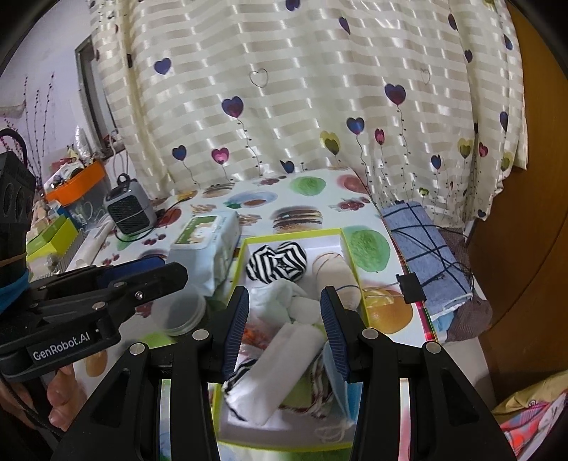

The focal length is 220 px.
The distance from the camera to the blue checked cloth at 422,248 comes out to 51.1 cm.
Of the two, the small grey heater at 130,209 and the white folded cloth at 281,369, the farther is the small grey heater.
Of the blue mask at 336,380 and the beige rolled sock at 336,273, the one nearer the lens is the blue mask.
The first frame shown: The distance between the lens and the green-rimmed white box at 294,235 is 33.1 cm.
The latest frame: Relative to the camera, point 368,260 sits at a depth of 30.7 cm.
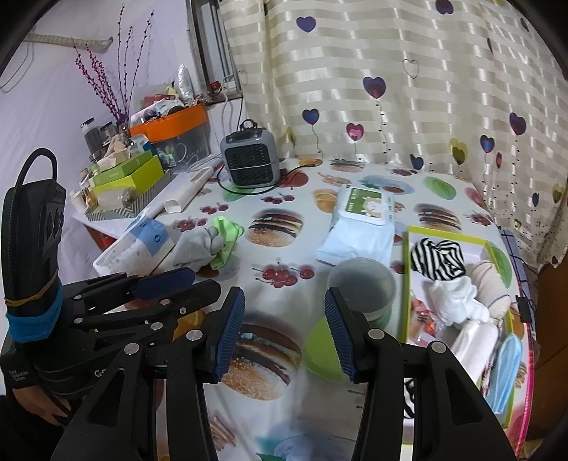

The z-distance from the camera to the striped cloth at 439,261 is 23.2 cm.
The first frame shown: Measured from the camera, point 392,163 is 57.9 cm away.
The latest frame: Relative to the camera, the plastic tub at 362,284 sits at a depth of 20.2 cm.
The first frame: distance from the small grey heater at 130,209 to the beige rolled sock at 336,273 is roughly 47.1 cm
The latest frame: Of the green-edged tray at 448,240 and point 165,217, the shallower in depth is the green-edged tray at 448,240.
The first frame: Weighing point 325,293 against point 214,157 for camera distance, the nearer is point 325,293.
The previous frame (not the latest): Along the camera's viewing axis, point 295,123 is 52.8 cm out.
